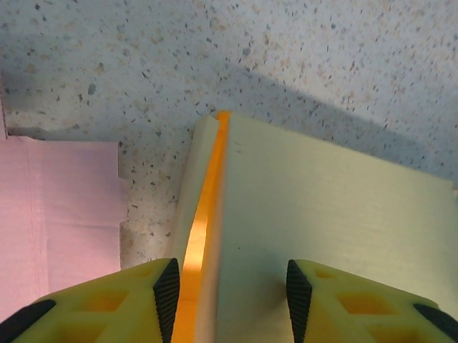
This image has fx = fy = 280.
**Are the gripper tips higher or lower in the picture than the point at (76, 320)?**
The gripper tips are higher in the picture.

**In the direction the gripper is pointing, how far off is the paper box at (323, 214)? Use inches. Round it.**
1 inch.

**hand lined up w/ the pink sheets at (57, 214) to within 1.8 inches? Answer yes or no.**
No.

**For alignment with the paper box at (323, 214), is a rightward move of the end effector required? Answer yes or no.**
Yes.

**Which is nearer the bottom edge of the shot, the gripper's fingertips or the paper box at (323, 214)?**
The gripper's fingertips are closer to the bottom edge than the paper box at (323, 214).

